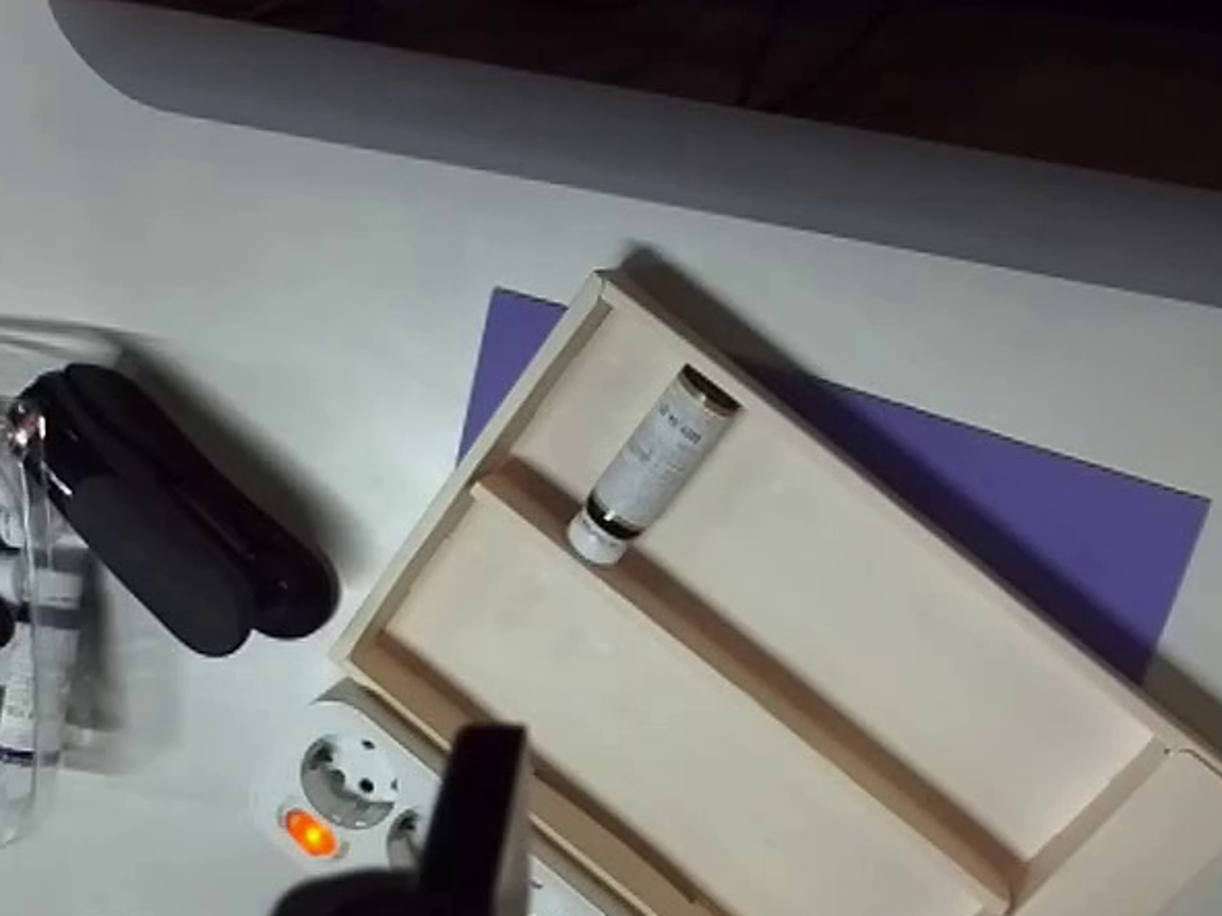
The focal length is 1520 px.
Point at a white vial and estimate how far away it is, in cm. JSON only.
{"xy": [683, 426], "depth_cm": 51.1}
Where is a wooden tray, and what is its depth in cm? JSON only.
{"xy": [886, 809], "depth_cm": 54.4}
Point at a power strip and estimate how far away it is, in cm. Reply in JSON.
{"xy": [344, 782], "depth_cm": 58.8}
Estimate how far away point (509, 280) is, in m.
0.54
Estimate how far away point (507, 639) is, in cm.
57.2
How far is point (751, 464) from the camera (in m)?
0.53
